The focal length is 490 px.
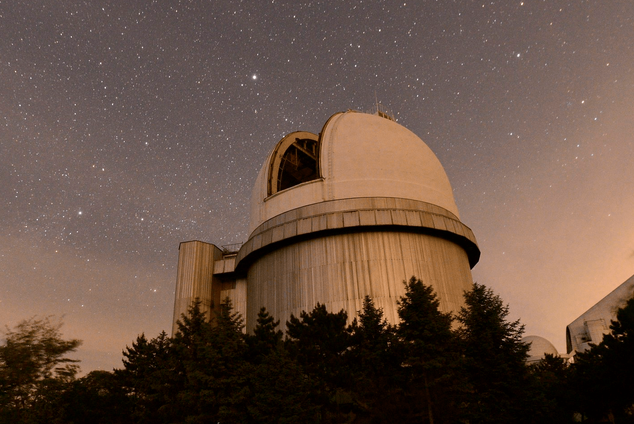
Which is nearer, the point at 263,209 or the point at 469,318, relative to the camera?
the point at 469,318

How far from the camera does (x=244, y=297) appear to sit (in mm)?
38331

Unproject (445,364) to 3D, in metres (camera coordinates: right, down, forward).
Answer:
(5.19, 6.12, 19.86)

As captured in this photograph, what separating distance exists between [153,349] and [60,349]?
9.50 m

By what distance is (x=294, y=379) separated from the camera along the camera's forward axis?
1848 centimetres

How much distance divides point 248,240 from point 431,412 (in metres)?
19.0

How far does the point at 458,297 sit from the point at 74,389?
2332 centimetres

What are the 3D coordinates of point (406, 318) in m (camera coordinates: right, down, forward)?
(3.84, 4.47, 20.83)

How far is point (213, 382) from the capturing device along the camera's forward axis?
1847 centimetres

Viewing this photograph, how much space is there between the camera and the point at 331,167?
33614mm

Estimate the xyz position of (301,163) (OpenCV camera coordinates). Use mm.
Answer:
(-1285, -4159, 41927)

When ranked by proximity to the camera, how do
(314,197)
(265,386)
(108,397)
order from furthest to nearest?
1. (314,197)
2. (108,397)
3. (265,386)

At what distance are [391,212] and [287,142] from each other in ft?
38.2

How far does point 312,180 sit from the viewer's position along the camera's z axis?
3360cm

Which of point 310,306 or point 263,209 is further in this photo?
point 263,209

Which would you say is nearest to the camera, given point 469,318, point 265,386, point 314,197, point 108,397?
point 265,386

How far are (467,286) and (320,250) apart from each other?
11089 millimetres

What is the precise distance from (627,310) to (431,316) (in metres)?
13.9

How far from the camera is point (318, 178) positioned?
1321 inches

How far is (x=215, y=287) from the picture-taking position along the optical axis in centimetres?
3966

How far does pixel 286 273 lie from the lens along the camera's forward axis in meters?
32.2

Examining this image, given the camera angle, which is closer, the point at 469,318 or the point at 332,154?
the point at 469,318

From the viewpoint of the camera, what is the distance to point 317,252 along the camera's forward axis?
31.3 meters
